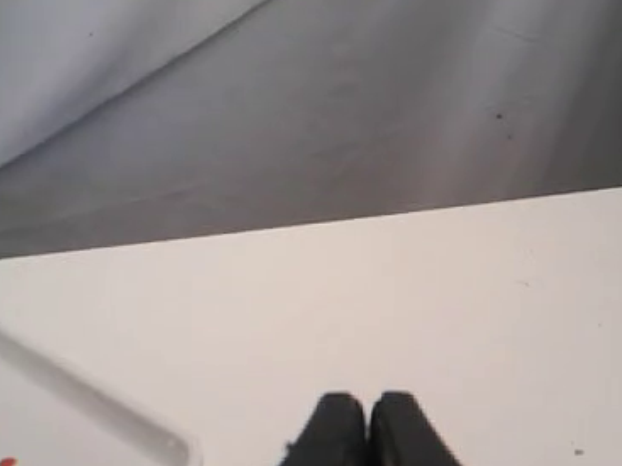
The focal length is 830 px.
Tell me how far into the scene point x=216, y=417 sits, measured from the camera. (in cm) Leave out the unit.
44

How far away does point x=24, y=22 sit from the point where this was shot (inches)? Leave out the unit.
42

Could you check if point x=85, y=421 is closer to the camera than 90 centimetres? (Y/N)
Y

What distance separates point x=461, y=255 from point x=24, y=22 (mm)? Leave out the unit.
722

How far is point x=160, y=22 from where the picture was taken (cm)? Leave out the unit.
108

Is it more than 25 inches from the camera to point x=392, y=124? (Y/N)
Y

